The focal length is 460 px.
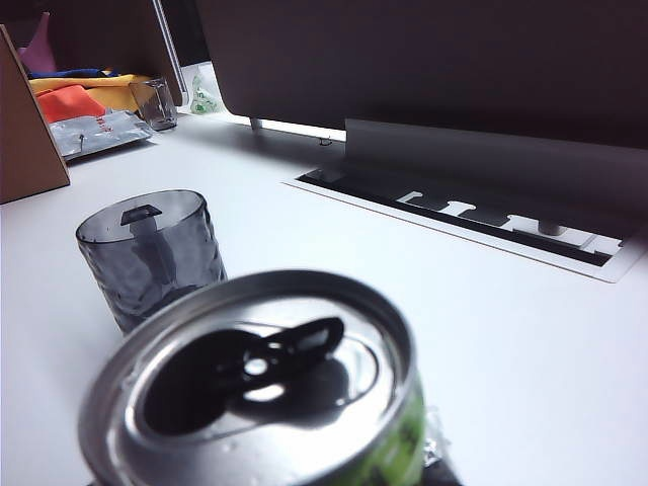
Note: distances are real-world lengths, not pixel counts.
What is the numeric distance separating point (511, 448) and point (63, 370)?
289 mm

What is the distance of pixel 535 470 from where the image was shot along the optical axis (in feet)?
0.663

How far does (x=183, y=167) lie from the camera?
2.404 feet

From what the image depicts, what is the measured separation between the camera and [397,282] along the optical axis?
13.73 inches

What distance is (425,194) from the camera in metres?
0.483

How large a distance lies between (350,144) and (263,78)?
268 millimetres

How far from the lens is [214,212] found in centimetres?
54.3

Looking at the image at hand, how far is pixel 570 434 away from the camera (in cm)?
21.4

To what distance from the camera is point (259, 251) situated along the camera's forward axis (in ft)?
1.418

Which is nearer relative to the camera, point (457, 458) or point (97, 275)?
point (457, 458)

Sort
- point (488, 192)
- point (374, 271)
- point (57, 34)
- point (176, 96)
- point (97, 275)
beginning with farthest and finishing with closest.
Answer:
point (57, 34) → point (176, 96) → point (488, 192) → point (374, 271) → point (97, 275)

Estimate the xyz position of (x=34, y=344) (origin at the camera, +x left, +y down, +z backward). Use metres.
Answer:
(0.226, 0.079, -0.354)

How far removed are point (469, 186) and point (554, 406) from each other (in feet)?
0.953

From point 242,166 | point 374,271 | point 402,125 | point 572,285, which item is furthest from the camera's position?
point 242,166

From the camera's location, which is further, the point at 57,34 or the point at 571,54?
the point at 57,34

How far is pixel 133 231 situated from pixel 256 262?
0.121 meters

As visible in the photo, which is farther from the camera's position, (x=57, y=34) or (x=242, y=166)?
(x=57, y=34)

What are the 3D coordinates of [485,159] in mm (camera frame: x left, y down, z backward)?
(-156, -82, -463)

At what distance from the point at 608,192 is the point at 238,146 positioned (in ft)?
1.918

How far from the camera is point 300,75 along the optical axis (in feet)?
2.310

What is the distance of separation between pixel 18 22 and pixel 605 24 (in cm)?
212.6

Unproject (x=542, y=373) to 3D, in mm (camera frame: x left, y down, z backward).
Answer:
(-115, 71, -250)

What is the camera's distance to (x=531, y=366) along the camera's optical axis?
25.6 cm
